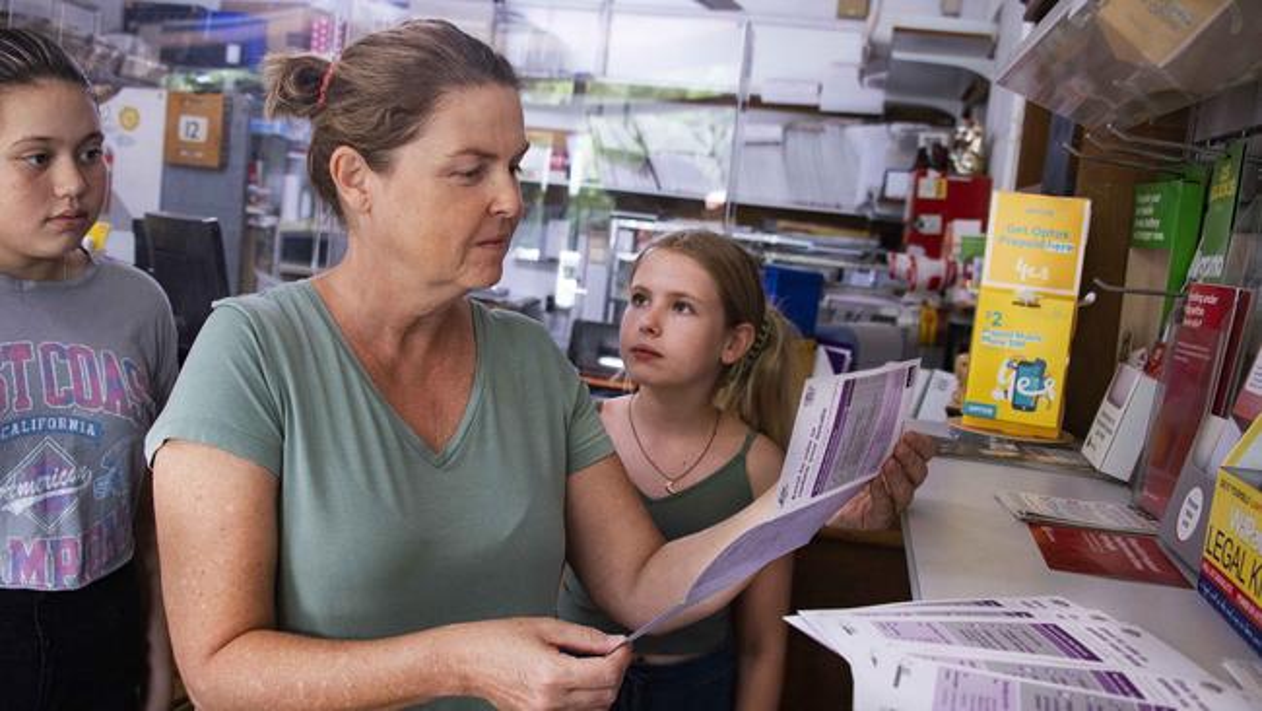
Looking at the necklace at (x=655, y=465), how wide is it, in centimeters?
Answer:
9.8 centimeters
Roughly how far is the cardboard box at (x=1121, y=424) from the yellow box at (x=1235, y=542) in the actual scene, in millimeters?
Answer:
646 millimeters
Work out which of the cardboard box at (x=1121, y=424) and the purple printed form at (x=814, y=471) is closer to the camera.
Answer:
The purple printed form
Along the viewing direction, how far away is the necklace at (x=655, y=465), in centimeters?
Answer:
207.1 centimeters
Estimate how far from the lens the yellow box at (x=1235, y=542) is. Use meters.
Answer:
1.427 meters
